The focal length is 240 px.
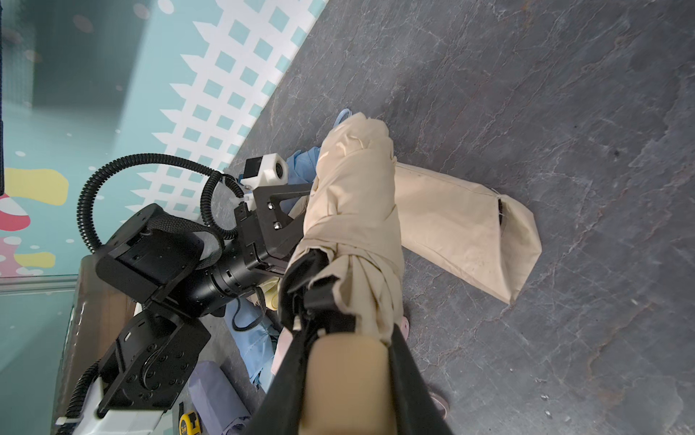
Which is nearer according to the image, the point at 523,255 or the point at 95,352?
the point at 523,255

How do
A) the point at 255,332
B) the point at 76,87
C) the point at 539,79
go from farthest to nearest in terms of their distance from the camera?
the point at 76,87
the point at 255,332
the point at 539,79

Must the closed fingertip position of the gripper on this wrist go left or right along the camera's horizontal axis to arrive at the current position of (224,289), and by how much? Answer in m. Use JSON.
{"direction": "left", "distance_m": 0.121}

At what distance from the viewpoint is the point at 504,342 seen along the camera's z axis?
0.211 meters

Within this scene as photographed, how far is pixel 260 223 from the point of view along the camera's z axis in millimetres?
219

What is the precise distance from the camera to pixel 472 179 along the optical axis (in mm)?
245

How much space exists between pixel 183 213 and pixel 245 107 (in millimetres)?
387

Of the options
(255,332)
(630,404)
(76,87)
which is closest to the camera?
(630,404)

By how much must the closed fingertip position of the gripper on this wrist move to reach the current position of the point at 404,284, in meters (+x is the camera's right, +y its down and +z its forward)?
(0.071, 0.028, 0.182)

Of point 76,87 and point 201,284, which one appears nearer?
point 201,284

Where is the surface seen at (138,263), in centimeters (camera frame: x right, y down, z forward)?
(-16.6, 4.0, 19.9)

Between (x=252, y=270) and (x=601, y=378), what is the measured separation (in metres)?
0.283

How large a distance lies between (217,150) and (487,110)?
0.607 meters

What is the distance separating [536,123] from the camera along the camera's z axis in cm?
21.7

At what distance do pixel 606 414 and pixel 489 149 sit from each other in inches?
8.07

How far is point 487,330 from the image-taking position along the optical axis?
221mm

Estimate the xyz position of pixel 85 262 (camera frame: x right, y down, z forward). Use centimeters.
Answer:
(-57.1, 10.8, 54.0)

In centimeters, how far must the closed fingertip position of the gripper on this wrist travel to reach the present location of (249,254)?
15.8

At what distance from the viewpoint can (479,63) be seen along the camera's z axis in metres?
0.255

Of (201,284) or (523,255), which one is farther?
(201,284)

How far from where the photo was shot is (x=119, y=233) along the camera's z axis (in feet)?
0.679

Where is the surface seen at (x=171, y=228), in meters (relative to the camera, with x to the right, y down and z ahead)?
(-0.144, 0.014, 0.206)

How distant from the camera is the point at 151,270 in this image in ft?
0.671

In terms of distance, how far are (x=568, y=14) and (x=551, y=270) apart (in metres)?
0.209

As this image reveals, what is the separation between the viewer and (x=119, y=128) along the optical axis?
1.650 feet

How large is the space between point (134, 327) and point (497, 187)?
36.8 cm

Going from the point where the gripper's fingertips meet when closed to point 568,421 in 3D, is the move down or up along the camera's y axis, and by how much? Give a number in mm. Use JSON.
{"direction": "down", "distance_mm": 96}
